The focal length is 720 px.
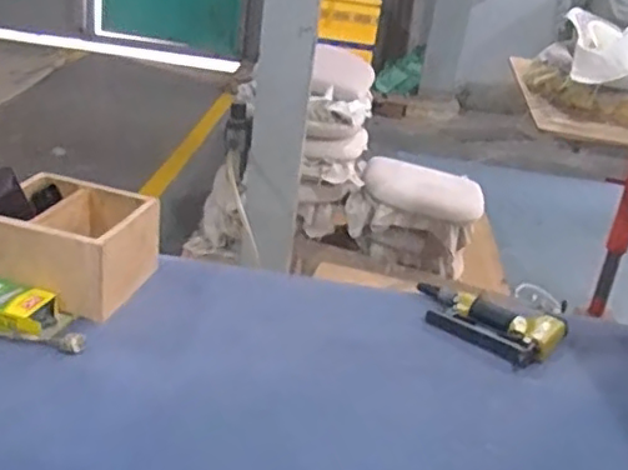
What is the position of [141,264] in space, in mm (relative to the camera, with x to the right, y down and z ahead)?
(-275, 46, 1146)

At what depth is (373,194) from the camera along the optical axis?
8.436 ft

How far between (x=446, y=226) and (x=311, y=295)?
1.325 m

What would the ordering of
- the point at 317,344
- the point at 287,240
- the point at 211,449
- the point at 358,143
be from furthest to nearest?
1. the point at 358,143
2. the point at 287,240
3. the point at 317,344
4. the point at 211,449

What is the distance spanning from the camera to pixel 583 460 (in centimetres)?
93.0

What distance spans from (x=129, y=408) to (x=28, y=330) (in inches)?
8.30

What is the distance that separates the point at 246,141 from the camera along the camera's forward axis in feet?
5.622

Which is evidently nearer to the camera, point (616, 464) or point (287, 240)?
point (616, 464)

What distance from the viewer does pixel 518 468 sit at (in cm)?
90.7

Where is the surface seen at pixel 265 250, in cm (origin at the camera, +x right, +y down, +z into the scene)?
(-12.0, 3.8, 176.3)

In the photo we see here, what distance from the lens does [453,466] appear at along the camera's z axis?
899mm

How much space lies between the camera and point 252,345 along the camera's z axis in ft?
3.522

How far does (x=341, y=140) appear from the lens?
2.476 meters

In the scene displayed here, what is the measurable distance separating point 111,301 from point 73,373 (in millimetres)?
149

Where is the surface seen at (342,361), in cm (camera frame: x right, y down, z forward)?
(4.2, 18.5, 105.8)

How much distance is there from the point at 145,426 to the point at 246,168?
0.934 metres

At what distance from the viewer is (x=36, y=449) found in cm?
81.9

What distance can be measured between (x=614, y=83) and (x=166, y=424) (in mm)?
1043

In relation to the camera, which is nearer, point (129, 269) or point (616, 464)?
point (616, 464)

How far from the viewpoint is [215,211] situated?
8.698ft

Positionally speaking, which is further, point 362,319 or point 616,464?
point 362,319

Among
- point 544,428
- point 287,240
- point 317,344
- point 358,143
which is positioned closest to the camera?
point 544,428

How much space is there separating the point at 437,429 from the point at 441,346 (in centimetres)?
19.6
